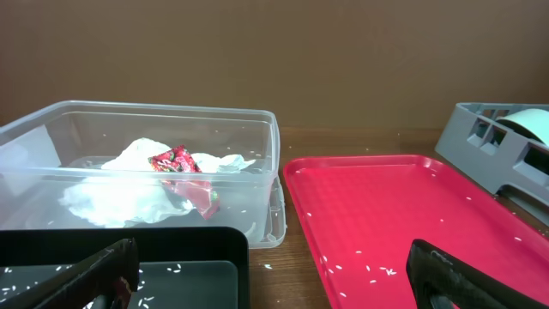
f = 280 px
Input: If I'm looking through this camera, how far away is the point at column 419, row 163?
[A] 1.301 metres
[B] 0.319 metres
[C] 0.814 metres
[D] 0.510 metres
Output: [D]
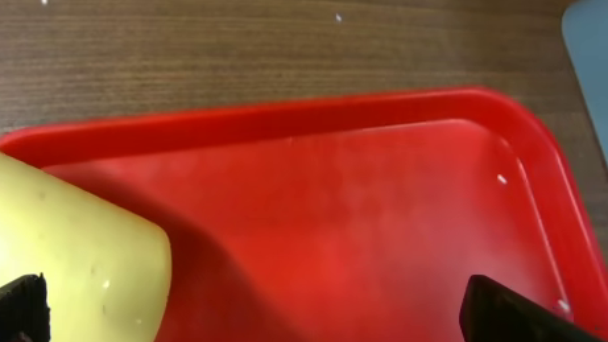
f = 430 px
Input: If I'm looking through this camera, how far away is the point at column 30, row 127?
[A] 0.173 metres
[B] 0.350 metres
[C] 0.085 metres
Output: [A]
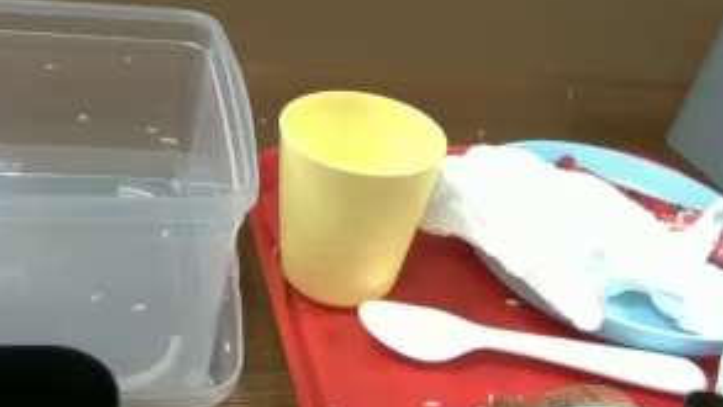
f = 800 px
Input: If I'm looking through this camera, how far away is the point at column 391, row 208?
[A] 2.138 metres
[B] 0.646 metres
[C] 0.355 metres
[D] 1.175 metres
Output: [C]
